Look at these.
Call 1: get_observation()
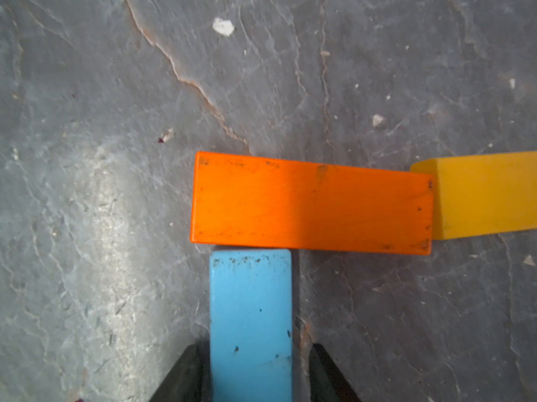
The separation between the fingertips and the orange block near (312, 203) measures 6.0 centimetres.
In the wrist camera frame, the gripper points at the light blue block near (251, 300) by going up.
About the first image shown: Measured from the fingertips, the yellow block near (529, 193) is 12.6 centimetres away.
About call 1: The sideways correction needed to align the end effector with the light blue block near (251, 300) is 0.2 centimetres to the left.
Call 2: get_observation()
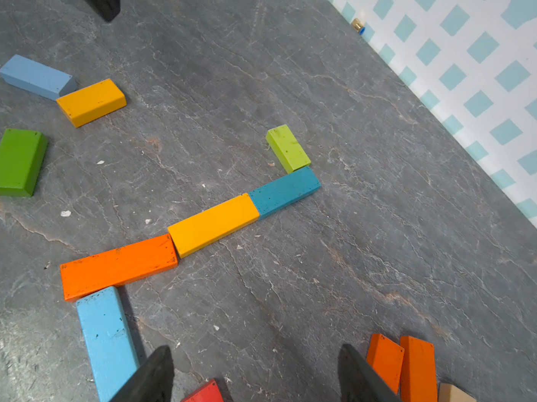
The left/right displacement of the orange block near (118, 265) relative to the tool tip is 12.1 centimetres to the left.
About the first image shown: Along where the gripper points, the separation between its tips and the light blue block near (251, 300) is 0.5 centimetres.
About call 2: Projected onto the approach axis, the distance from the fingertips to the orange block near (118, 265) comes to 11.9 centimetres.
